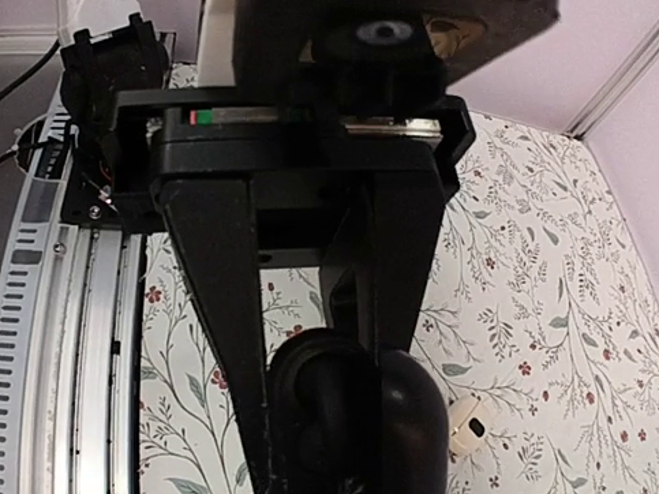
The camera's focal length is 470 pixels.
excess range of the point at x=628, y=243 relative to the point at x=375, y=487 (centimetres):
55.5
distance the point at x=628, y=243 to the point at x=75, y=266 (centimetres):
75.2
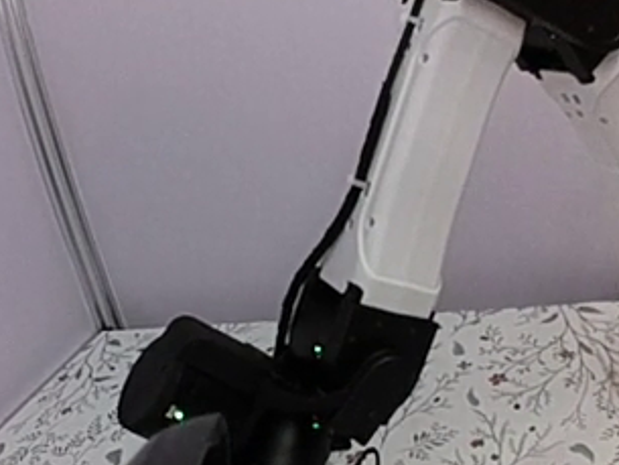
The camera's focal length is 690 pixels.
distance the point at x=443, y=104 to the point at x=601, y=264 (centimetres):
50.3
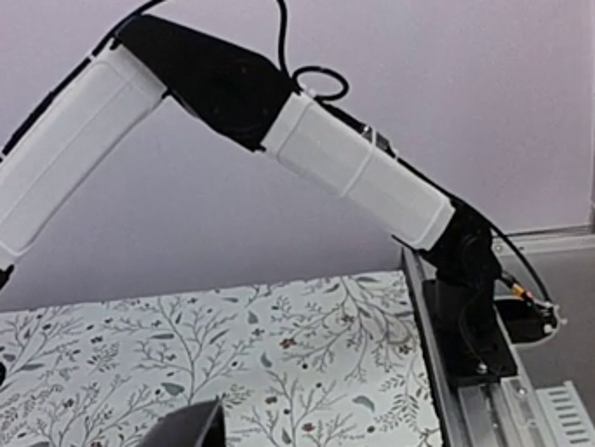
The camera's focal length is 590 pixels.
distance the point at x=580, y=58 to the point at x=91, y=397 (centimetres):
72.2
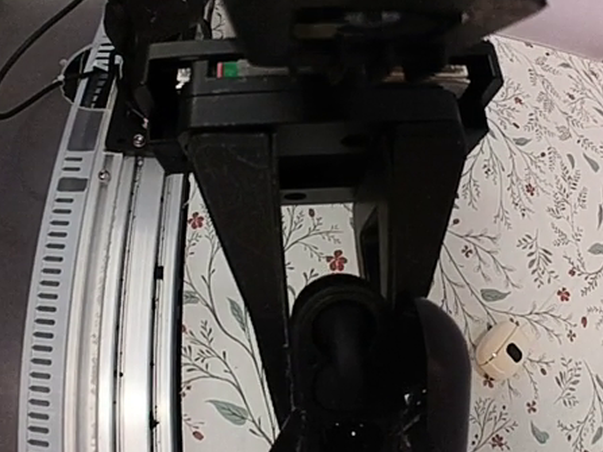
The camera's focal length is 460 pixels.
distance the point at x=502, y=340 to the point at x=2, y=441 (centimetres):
43.1
